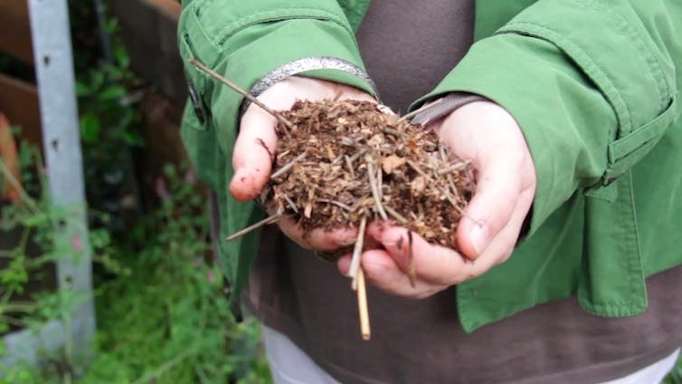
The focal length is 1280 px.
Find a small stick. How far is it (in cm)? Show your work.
Pixel: (242, 93)
Endpoints: (189, 58), (293, 128)
Apparent size = √((293 − 189)² + (128 − 58)²) = 125 px
True size ≈ 8.0 cm
Distance from the camera = focal length × true size / apparent size = 1280 × 8.0 / 125 = 81.9 cm
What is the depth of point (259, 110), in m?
0.823
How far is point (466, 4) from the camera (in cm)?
91.4
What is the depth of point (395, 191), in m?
0.786
